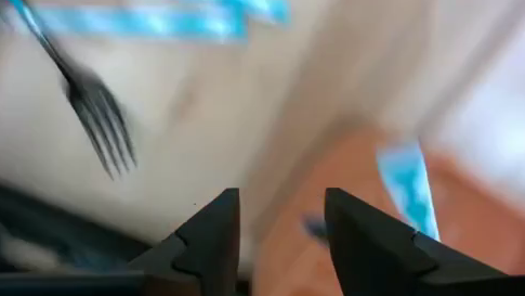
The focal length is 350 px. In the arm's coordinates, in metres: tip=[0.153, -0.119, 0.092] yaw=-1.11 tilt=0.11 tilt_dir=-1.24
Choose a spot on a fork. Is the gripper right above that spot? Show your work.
Fork: at (96, 107)
Going straight down, the gripper lands at: (250, 116)
Offset right in the image: about -0.081 m
Offset up in the image: about 0.009 m
Image right, in the arm's axes = (cos(yaw), sin(yaw)) = (cos(-1.11), sin(-1.11)) = (0.445, -0.896)
Image up, in the arm's axes = (-sin(yaw), cos(yaw)) = (0.896, 0.445)
Move = offset right * image right + offset up * image up = -0.081 * (0.445, -0.896) + 0.009 * (0.896, 0.445) = (-0.028, 0.077) m
Goal = tip + move = (0.153, -0.119) + (-0.028, 0.077) = (0.125, -0.042) m
Distance to move = sqrt((-0.028)^2 + 0.077^2) = 0.082 m
Lined up (within 0.02 m)? 0.082 >= 0.02, so no
